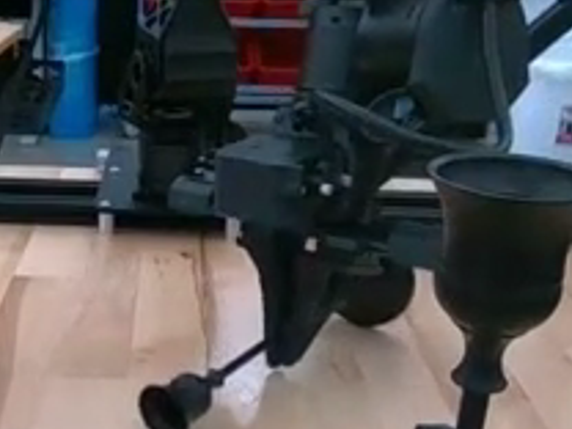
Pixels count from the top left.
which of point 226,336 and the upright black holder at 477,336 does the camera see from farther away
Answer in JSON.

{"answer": "point 226,336"}

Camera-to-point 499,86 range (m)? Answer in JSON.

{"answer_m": 0.408}

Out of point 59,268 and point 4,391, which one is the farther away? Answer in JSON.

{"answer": "point 59,268"}

